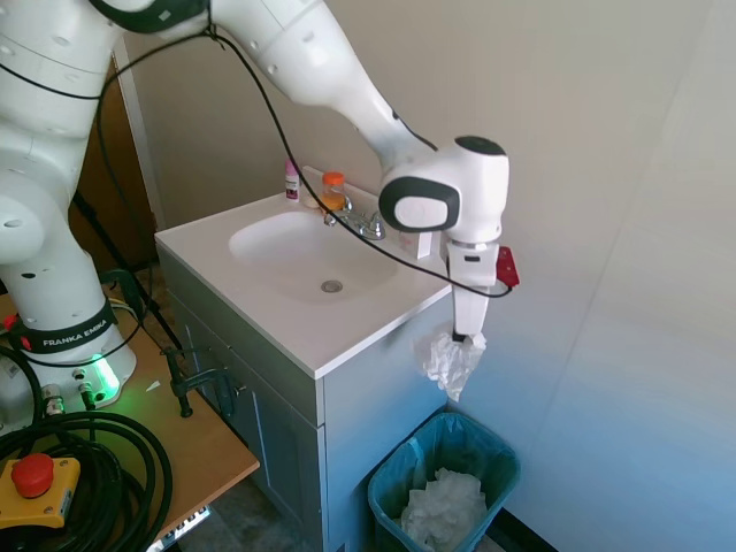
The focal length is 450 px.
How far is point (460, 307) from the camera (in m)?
0.63
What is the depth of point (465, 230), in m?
0.63
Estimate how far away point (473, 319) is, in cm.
63.7
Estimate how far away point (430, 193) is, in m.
0.58
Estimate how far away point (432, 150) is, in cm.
69.9
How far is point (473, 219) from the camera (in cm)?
61.5
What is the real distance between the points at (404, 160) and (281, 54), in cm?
21.6
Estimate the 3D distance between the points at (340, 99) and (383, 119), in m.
0.08
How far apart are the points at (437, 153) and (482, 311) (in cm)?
22.4
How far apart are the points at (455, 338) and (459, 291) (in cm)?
17.6
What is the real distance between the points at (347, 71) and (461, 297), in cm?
32.6
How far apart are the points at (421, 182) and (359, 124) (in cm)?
14.8
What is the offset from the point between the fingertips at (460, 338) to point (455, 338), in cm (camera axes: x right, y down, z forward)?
-1.0, -0.1, -0.9
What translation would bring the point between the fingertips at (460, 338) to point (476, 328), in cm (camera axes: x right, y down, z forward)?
-0.6, -3.5, -14.4
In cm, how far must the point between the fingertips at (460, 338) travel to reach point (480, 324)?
15.3
